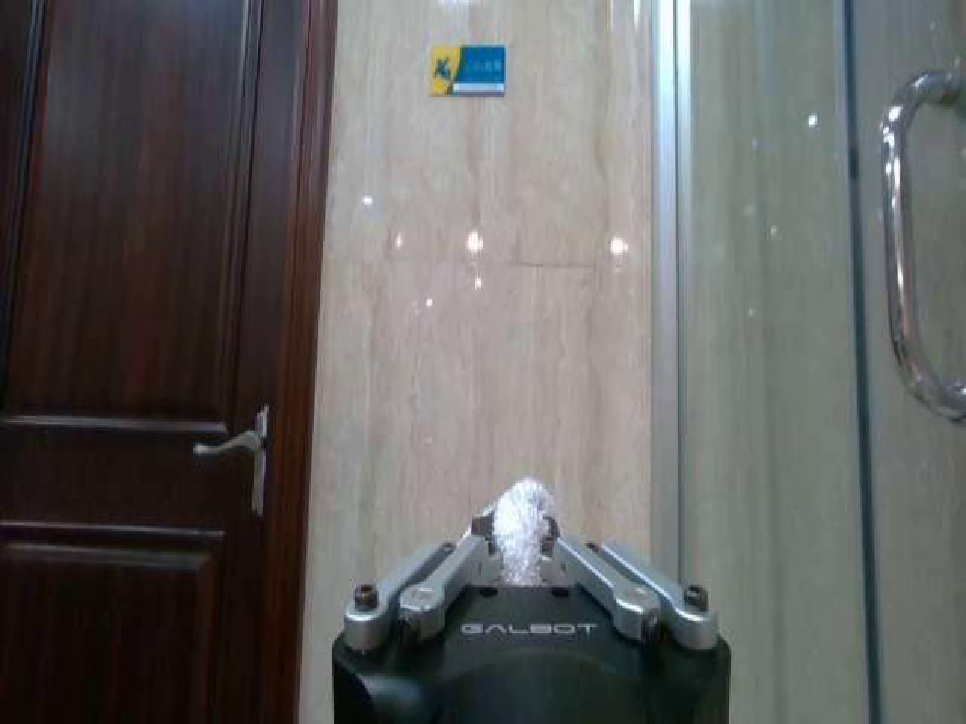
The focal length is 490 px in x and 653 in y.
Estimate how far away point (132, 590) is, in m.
0.831
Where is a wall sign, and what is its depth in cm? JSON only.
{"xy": [461, 68], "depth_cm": 79.8}
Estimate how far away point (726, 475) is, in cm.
69.9
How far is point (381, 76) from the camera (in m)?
0.797
